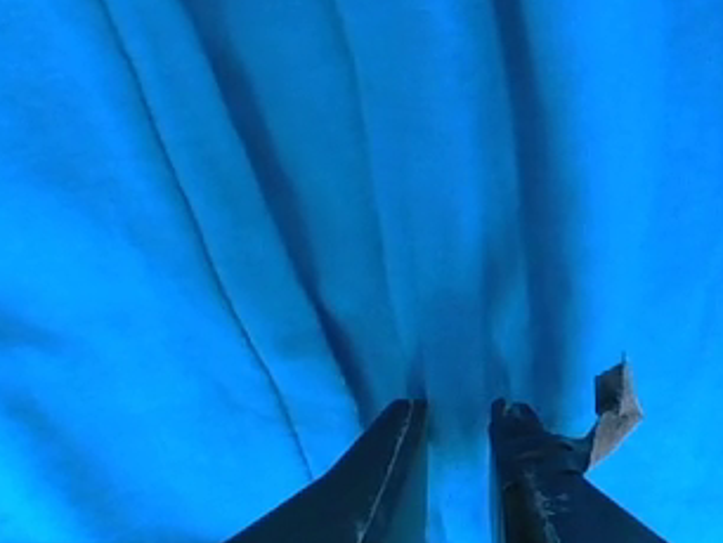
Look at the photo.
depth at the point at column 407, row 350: 0.143 metres
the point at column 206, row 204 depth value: 0.130 metres
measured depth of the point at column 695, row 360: 0.146 metres
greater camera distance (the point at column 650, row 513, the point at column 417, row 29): The point at column 650, row 513
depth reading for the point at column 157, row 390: 0.148 metres
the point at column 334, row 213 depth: 0.133 metres
